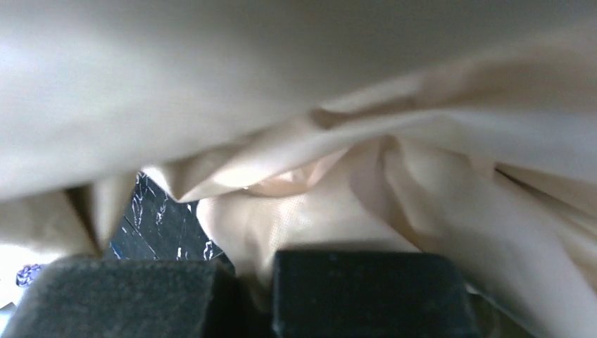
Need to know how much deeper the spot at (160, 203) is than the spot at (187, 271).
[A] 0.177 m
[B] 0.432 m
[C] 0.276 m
C
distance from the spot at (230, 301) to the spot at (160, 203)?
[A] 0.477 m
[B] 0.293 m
B
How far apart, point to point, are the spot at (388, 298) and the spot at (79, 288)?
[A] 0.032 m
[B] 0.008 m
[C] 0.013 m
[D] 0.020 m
A
